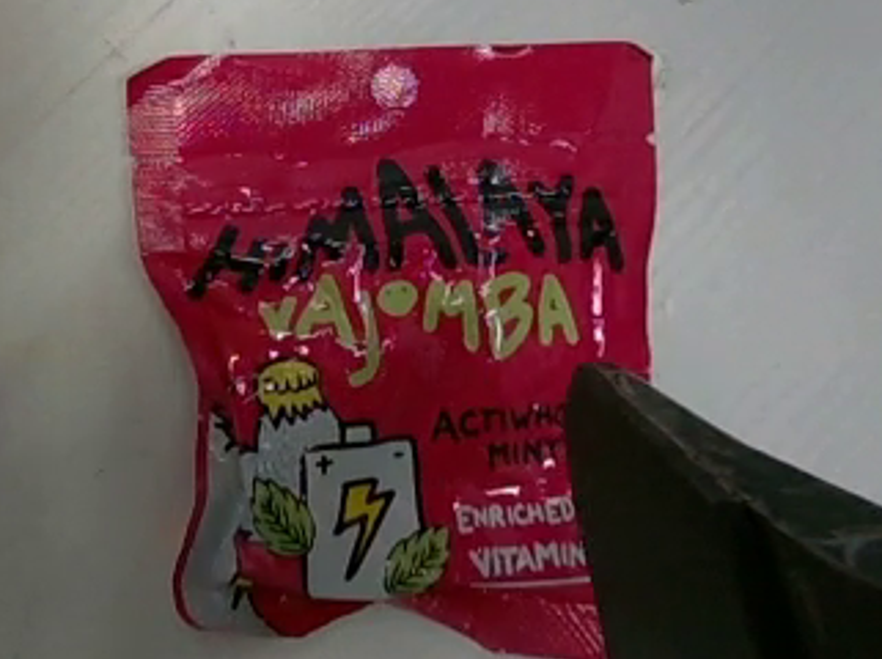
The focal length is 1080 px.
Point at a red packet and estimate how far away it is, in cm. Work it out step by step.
Position in the image: (394, 240)
Edges: (390, 51), (404, 606)
Apparent span = sqrt((404 - 390)^2 + (606 - 51)^2) = 555 px
Physical span: about 9.1 cm
Depth = focal length * physical span / apparent span = 1080 * 9.1 / 555 = 17.7 cm
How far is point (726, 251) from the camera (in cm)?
18.9
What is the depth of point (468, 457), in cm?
17.7
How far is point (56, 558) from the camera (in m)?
0.183
